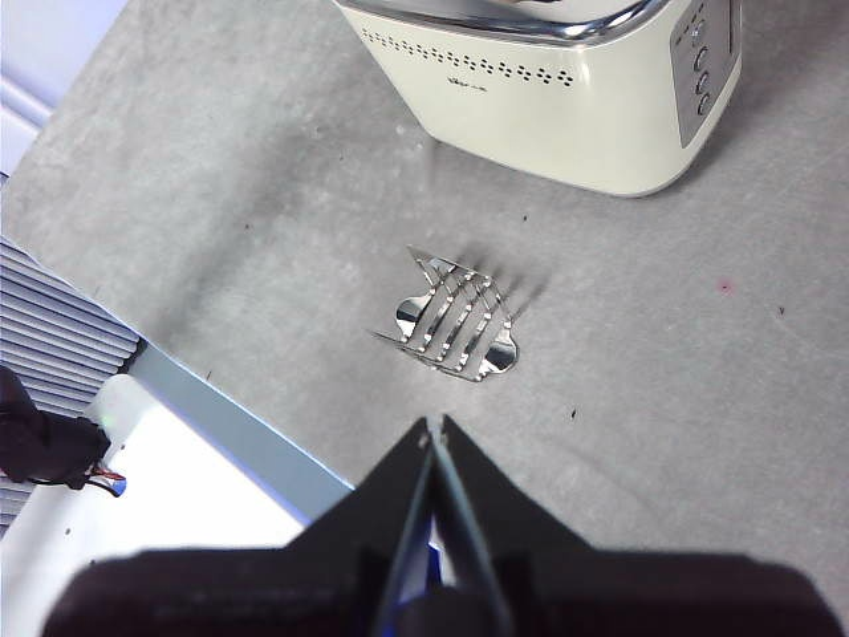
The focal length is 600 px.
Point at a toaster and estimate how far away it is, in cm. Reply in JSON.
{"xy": [602, 96], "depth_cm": 34.0}
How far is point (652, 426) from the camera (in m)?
0.40
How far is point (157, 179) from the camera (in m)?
0.71
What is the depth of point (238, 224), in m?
0.63
